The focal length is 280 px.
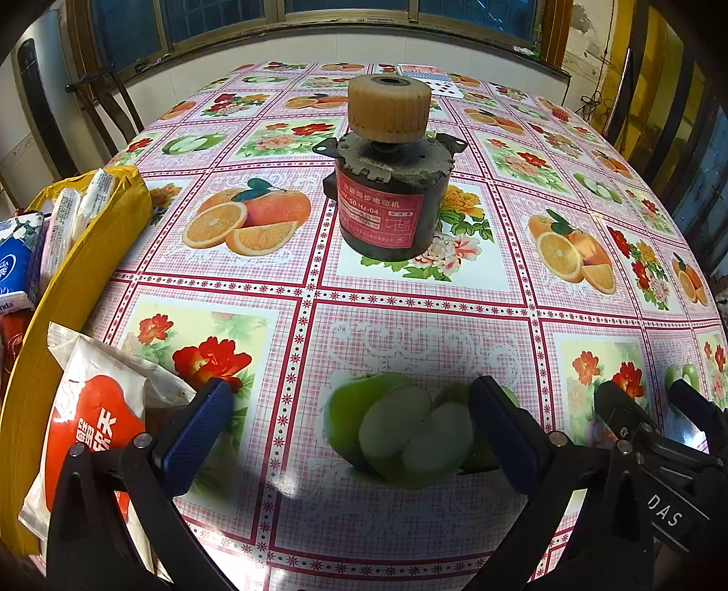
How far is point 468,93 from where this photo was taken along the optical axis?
36.9 cm

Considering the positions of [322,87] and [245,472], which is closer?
[245,472]

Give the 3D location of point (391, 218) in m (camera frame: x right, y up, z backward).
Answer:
(0.019, 0.038, -0.127)

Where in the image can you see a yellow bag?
(85,276)

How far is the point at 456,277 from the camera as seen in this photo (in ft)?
0.482

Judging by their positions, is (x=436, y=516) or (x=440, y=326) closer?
(x=436, y=516)

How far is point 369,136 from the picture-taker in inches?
3.89

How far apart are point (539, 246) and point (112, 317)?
0.291 meters

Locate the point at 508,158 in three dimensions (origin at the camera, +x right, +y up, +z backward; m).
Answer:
(0.163, 0.144, -0.229)

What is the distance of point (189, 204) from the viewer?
0.622 ft

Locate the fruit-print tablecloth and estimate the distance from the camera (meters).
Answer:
(409, 319), 0.133 meters

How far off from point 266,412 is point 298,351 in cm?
3.1

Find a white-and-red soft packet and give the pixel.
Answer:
(98, 422)

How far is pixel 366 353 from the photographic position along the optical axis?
0.124m

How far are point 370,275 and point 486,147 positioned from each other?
0.217 meters

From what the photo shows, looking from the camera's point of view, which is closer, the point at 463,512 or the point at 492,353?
the point at 463,512

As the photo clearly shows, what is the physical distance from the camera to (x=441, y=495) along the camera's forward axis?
88 millimetres

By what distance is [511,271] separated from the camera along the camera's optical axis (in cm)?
15.0

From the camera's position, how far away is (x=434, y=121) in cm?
26.9

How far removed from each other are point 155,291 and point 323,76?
49.4 cm

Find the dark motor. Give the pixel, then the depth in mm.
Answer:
[393,200], 118 mm
